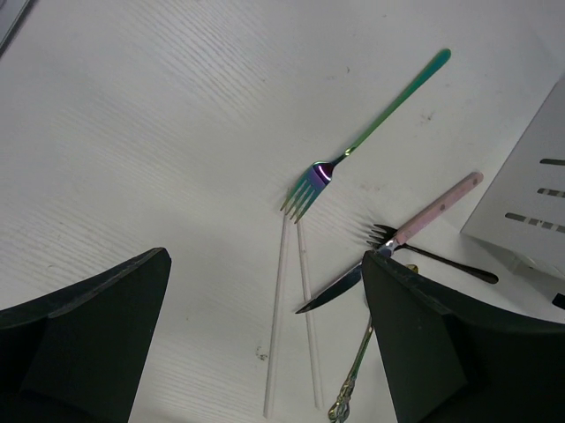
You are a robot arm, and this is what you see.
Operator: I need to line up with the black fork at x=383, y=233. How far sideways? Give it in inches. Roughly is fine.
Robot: Right by 4 in.
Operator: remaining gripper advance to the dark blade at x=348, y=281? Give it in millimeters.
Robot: About 81 mm.
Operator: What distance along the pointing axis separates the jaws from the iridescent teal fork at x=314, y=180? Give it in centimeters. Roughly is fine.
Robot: About 13 cm.
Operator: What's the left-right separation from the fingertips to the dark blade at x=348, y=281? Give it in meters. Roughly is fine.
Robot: Right by 0.07 m.
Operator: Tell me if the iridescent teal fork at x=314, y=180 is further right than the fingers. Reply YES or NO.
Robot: YES.
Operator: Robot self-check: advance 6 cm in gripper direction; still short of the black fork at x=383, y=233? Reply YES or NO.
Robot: YES.
